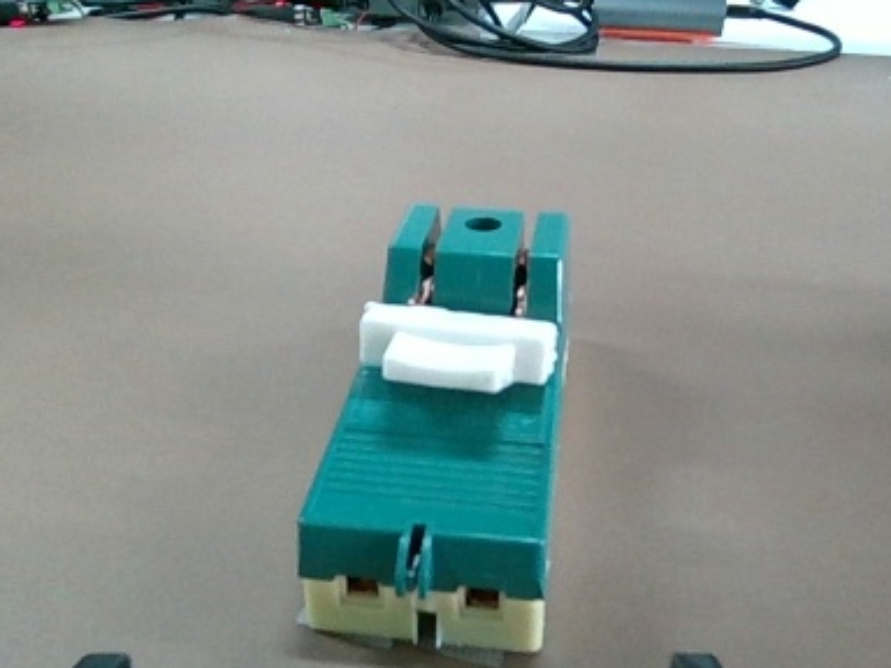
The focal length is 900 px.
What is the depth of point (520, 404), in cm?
18.4
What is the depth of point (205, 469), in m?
0.21
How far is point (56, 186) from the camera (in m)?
0.37
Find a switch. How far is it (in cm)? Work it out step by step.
Position in the image: (437, 444)
Edge pixels: (339, 417), (558, 435)
Apparent size = √((558 - 339)² + (435 - 417)²) = 220 px
True size ≈ 4.4 cm
Distance from the camera = focal length × true size / apparent size = 900 × 4.4 / 220 = 18.0 cm
